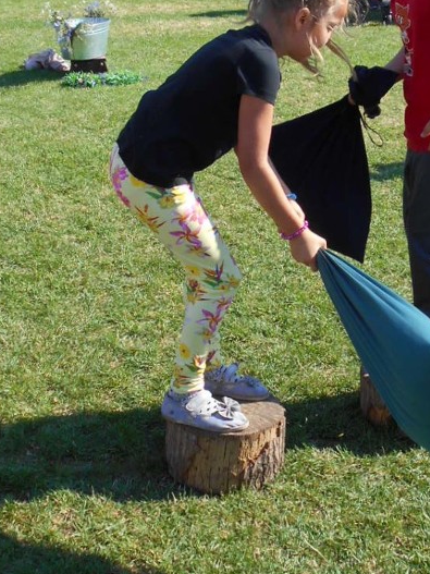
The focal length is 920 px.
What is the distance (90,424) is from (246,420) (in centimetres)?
70

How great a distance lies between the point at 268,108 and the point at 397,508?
4.48 ft

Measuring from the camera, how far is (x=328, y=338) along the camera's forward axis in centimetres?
404

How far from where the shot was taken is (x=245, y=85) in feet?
8.32

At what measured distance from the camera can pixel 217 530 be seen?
9.73 feet

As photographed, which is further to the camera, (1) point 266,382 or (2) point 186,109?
(1) point 266,382

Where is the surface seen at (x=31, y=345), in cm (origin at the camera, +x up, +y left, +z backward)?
(-25, 79, -406)

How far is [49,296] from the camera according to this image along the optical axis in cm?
448

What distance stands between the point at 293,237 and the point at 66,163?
150 inches

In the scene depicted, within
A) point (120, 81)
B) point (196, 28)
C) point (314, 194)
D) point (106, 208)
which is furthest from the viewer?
point (196, 28)

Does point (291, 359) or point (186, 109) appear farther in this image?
point (291, 359)

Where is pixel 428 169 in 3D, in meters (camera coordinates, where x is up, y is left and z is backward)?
(0.39, -0.71, -3.05)

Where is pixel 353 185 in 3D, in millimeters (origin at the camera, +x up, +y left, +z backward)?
(352, -481, -3177)

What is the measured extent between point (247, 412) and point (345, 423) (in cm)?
50

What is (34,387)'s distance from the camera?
376 centimetres

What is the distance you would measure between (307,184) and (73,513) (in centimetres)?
133

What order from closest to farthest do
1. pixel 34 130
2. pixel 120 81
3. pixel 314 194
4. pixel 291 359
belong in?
pixel 314 194 → pixel 291 359 → pixel 34 130 → pixel 120 81

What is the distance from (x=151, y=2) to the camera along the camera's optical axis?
13185 mm

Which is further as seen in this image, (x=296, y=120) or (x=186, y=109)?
(x=296, y=120)

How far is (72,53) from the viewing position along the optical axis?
8395mm

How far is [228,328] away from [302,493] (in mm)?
1135

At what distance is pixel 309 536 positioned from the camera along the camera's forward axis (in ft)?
9.62

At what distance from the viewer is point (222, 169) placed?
20.3 ft
